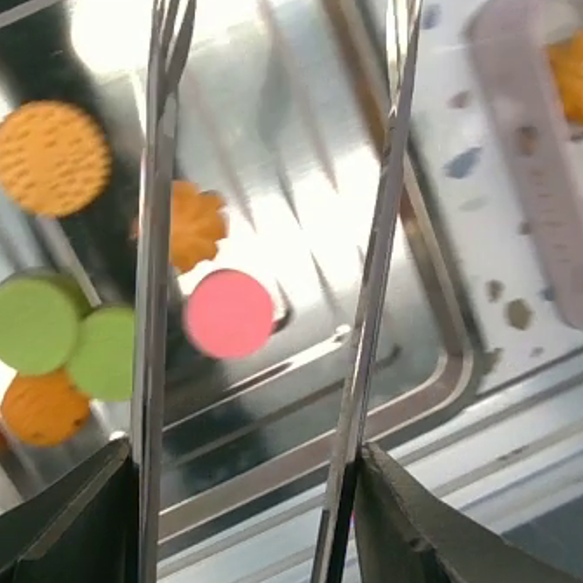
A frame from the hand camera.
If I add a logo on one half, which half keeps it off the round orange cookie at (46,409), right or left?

Right.

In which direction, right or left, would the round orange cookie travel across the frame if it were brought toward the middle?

Right.

